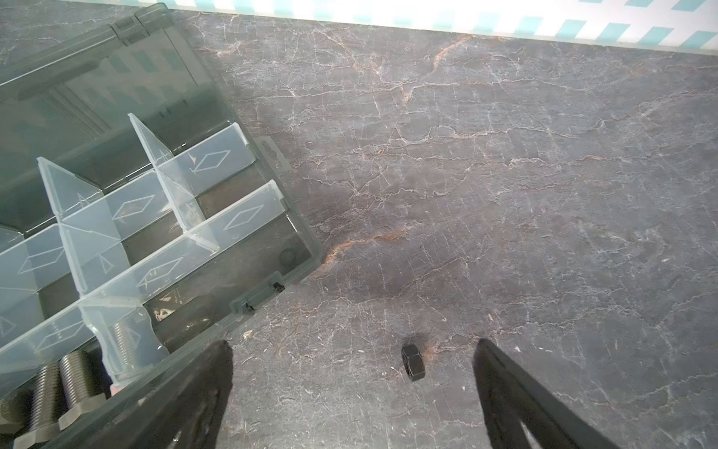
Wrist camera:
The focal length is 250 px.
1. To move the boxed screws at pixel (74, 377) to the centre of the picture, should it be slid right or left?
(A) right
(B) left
(A) right
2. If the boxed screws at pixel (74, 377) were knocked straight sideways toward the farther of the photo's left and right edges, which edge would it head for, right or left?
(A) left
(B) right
(B) right
